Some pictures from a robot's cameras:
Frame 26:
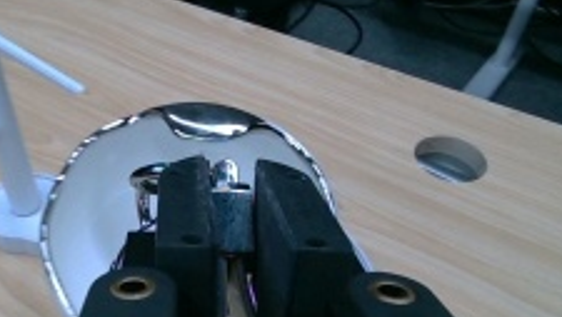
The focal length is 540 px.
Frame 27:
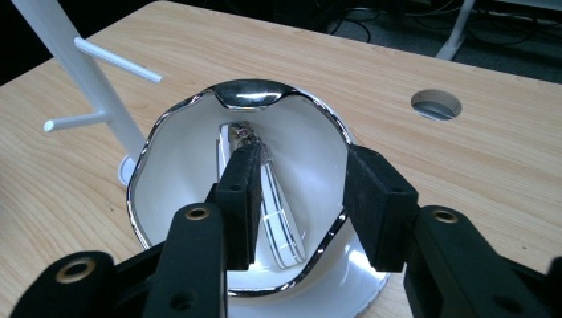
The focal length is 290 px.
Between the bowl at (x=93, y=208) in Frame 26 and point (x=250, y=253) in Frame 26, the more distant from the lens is the bowl at (x=93, y=208) in Frame 26.
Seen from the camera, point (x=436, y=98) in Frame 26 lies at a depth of 46.9cm.
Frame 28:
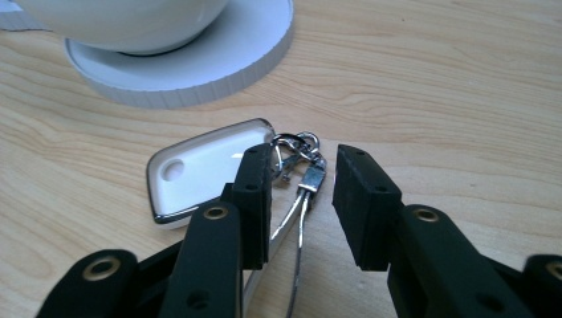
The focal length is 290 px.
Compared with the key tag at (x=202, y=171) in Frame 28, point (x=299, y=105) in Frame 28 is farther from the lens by 3.6cm.
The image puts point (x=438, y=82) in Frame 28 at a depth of 18.9cm.
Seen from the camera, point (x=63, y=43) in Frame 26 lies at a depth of 49.6cm.
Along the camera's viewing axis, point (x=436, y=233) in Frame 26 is 36.2cm out.
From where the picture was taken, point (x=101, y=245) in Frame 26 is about 28.0cm away.
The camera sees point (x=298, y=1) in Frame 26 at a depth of 189.6cm.
